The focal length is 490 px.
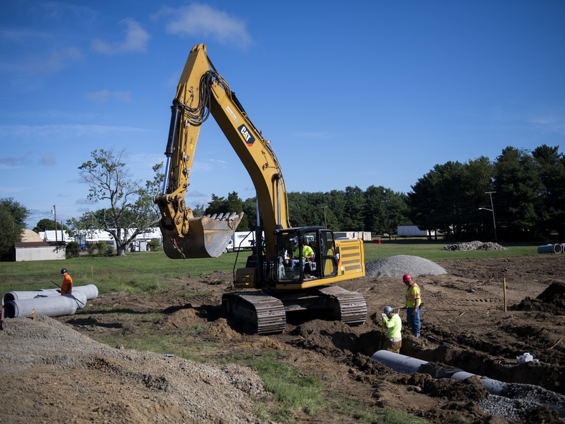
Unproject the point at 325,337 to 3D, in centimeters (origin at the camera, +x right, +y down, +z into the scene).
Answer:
(103, 304, 1186)

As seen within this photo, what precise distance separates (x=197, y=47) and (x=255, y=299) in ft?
22.6

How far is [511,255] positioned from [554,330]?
30.0 meters

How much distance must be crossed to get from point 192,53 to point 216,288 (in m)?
14.0

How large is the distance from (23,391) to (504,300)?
46.9 ft

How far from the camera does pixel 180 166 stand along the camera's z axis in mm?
12175

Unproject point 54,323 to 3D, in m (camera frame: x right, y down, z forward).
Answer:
(-5.91, 2.88, 12.64)

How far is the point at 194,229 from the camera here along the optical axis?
11.6m

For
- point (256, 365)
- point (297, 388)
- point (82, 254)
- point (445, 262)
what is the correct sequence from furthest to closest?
1. point (82, 254)
2. point (445, 262)
3. point (256, 365)
4. point (297, 388)

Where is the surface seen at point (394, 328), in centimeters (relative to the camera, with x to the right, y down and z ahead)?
(239, 250, 1047)

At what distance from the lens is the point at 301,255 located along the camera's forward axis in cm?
1236

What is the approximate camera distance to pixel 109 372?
682cm

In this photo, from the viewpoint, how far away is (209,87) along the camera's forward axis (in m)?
13.0

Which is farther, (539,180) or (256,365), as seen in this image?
(539,180)

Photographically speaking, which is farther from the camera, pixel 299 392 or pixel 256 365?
pixel 256 365

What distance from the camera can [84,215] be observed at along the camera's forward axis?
5820 centimetres

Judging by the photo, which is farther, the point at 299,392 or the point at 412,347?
the point at 412,347

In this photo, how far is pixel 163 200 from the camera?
11.5 m

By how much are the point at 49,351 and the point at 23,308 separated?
25.6ft

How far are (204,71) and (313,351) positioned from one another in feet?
25.3

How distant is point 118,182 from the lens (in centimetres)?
5790

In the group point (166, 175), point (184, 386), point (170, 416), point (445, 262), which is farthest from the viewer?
point (445, 262)

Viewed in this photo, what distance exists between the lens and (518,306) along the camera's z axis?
16093 mm
